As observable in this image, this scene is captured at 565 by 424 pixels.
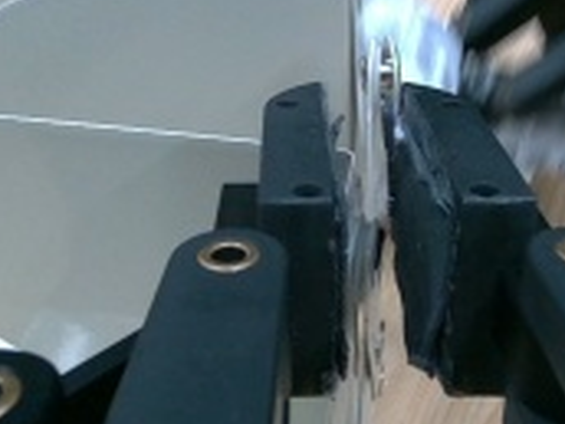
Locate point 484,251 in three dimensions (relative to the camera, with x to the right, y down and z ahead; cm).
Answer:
(2.3, 0.4, 8.2)

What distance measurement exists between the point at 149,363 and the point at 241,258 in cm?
1.9

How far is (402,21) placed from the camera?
8.19 inches

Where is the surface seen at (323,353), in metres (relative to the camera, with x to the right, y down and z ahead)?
(0.005, 0.016, 0.085)

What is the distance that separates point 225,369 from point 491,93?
17.6cm

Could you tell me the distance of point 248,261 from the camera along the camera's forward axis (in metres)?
0.07

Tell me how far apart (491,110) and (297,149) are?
0.458 ft

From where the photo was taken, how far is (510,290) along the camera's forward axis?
0.267 ft

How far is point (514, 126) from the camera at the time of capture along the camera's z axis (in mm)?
221

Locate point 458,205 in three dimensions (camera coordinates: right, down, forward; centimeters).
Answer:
(2.0, -0.1, 8.0)

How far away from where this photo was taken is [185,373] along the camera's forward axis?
0.200 ft

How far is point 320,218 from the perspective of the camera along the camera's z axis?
0.266 feet

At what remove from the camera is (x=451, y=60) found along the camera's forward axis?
214 millimetres

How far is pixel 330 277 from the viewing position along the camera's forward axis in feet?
0.27

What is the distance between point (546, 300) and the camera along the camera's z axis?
0.230ft

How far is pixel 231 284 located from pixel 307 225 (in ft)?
0.04
